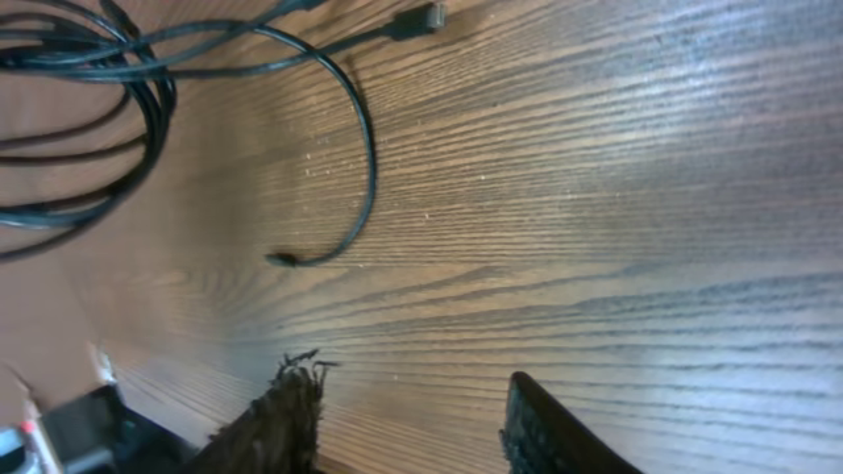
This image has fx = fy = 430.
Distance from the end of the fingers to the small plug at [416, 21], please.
roughly 0.178 m
